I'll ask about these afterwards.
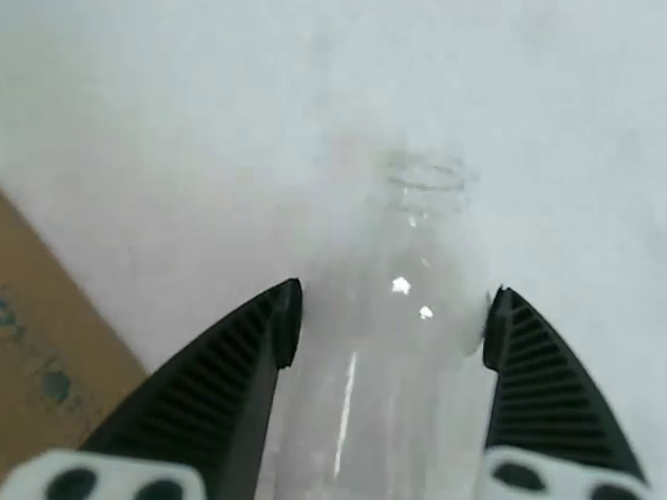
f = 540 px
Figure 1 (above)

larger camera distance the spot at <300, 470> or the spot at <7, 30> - The spot at <300, 470>.
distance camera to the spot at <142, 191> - 154 mm.
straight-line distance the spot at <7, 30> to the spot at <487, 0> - 126 mm.
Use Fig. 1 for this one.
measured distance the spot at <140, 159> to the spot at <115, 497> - 101 mm.
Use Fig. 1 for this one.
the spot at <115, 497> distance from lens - 71 mm.
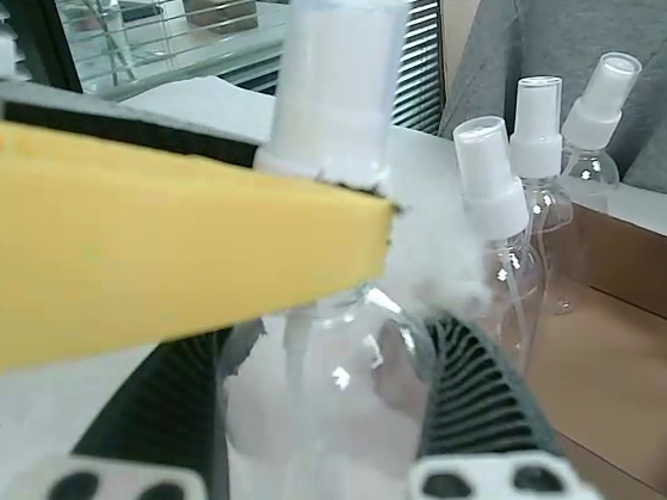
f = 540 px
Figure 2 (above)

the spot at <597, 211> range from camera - 302 mm.
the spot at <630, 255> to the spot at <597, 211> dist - 33 mm.
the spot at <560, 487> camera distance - 73 mm.
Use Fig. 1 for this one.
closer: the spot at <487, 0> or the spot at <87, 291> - The spot at <487, 0>.
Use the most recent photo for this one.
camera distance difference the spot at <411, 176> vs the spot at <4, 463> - 266 mm.
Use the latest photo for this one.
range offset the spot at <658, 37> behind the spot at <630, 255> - 73 mm.
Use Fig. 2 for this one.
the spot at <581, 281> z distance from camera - 334 mm.
